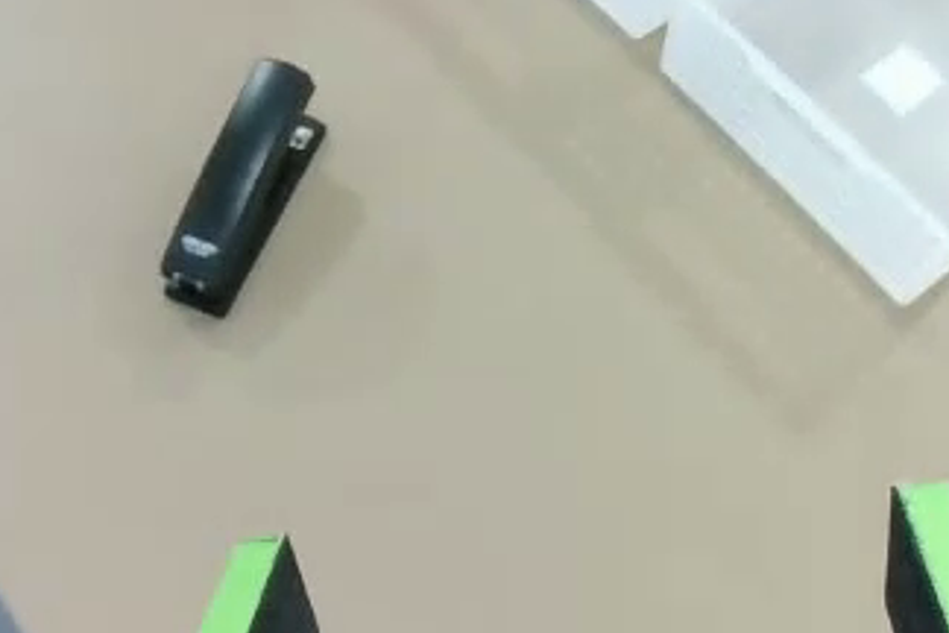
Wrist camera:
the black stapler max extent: 121 mm
